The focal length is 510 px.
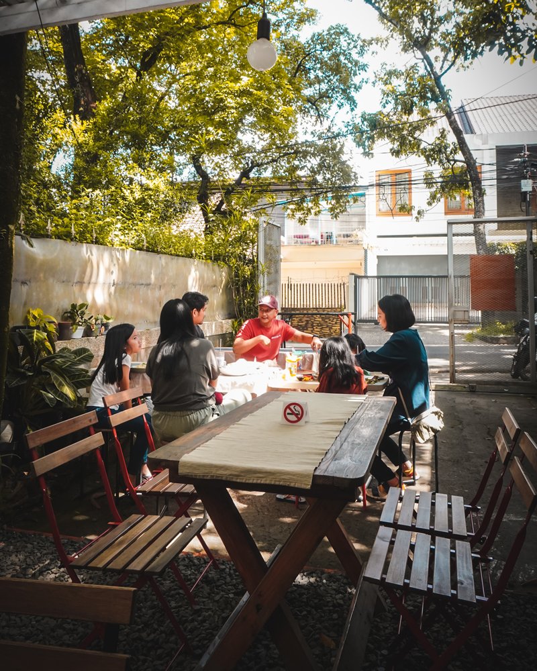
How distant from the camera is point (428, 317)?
18.0 m

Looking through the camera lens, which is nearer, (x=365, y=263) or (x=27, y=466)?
(x=27, y=466)

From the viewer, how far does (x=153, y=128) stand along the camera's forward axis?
35.0 feet

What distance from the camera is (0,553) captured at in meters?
3.10

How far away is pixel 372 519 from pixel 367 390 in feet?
4.27

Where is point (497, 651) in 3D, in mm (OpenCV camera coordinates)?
(972, 1342, 2162)

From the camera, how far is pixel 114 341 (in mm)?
4105

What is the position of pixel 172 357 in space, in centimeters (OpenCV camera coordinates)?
(-63, 14, 338)

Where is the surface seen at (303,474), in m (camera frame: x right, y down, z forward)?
(0.13, 0.50, 1.83)

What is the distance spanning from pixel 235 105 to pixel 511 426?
1032 cm

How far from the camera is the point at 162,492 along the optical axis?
283cm

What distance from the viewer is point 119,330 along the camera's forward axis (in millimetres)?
4098

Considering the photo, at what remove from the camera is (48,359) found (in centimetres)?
424

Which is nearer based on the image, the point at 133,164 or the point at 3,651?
the point at 3,651

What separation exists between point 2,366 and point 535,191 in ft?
47.8

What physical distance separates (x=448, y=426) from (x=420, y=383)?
96.7 inches

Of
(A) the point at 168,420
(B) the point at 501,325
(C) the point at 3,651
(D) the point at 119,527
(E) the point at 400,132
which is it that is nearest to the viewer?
(C) the point at 3,651

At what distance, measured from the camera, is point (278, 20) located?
41.2 feet

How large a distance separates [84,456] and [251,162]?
981 cm

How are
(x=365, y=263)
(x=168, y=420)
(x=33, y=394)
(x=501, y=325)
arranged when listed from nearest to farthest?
(x=168, y=420) → (x=33, y=394) → (x=501, y=325) → (x=365, y=263)

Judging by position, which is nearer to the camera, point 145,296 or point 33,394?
point 33,394

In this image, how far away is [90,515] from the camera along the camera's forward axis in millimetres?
3697

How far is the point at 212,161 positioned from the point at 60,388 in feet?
31.1
